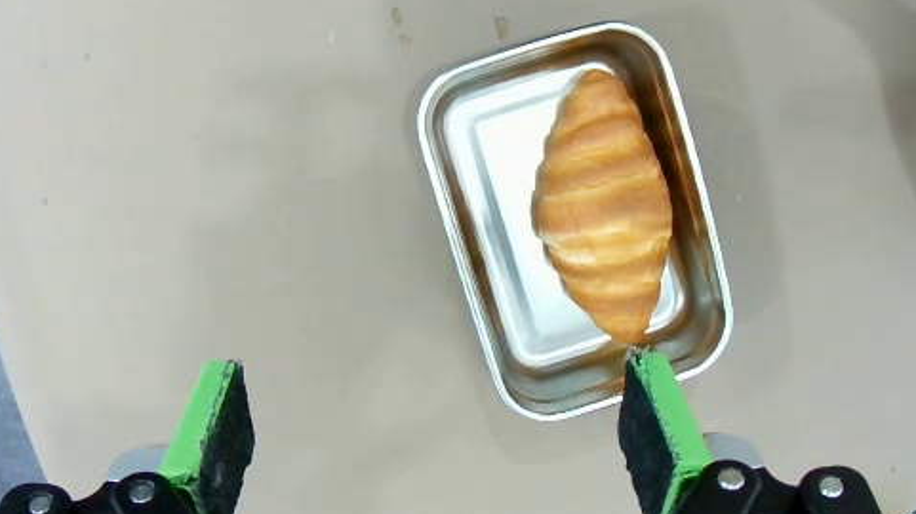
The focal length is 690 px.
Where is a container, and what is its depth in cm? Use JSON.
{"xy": [486, 113], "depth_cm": 36.8}
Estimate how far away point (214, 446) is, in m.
0.115
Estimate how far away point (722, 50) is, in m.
0.363
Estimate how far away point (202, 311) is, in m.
0.394
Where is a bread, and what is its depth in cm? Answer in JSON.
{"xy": [600, 204], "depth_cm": 33.1}
